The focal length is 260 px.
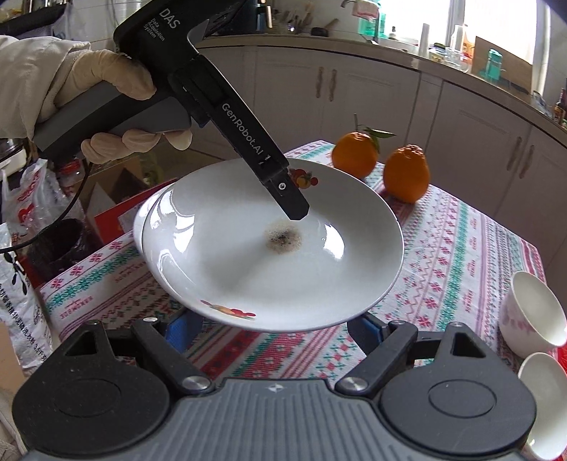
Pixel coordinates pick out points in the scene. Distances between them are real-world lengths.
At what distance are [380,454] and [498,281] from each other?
38.7 cm

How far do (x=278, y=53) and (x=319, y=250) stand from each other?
3.874 feet

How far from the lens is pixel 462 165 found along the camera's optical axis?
2.792 feet

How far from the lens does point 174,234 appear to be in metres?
0.165

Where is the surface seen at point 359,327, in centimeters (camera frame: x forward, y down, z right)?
(11.2, 4.3, 3.4)

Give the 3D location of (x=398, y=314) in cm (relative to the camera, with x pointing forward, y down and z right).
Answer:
(23.8, 8.1, 11.4)

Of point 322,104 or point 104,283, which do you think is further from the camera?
point 322,104

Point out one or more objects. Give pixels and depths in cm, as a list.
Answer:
- brown stain (283, 239): 18.3 cm

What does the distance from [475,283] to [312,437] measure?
0.346 meters

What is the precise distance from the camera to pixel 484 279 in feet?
0.944

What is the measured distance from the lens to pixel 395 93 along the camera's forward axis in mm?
872

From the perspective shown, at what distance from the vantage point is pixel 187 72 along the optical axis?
12.6 cm

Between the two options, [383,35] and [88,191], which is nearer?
[88,191]

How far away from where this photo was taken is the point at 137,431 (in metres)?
0.035

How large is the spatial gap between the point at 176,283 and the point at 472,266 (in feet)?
1.212

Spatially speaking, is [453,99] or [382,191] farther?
[453,99]

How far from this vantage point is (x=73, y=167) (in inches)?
41.58

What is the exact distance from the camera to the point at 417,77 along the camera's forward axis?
787 millimetres
